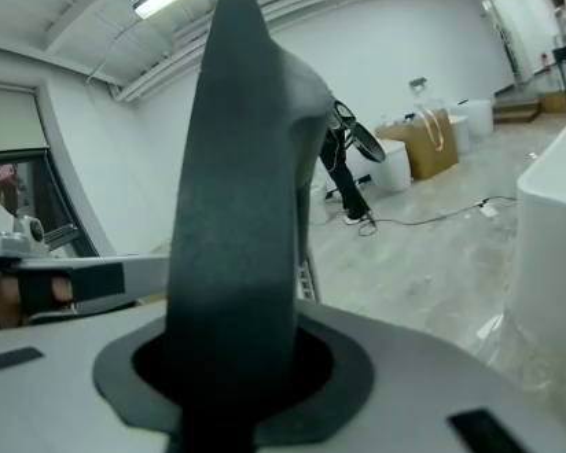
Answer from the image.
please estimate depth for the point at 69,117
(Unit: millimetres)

Roughly 1102 millimetres from the viewpoint.

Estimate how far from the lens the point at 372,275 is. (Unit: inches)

It's 53.0 inches away.

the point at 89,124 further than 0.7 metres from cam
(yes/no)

yes

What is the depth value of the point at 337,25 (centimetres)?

Estimated at 204.5 centimetres.

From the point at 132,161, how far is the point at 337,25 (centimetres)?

Around 326.8 centimetres, point to point.

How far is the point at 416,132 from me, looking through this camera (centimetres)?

The point at 416,132 sits about 191.9 centimetres away.

